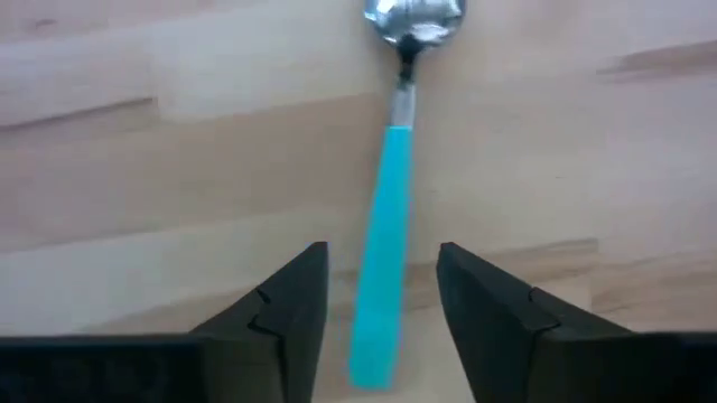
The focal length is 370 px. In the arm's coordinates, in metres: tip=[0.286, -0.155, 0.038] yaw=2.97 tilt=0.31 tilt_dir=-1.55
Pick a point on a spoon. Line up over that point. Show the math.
Spoon: at (385, 213)
Spot straight below the gripper: (389, 240)
Error right in the picture: about -0.002 m
Error up in the picture: about 0.011 m
Picture right, in the arm's axes = (cos(yaw), sin(yaw)) = (cos(2.97), sin(2.97)) = (-0.985, 0.171)
Picture up, in the arm's axes = (-sin(yaw), cos(yaw)) = (-0.171, -0.985)
Move = error right * picture right + error up * picture up = -0.002 * (-0.985, 0.171) + 0.011 * (-0.171, -0.985) = (0.000, -0.011) m
New position = tip + move = (0.286, -0.155) + (0.000, -0.011) = (0.286, -0.166) m
Length of the move = sqrt(0.000^2 + (-0.011)^2) = 0.011 m
Lined up to begin with (within 0.02 m)? 0.011 < 0.02, so yes
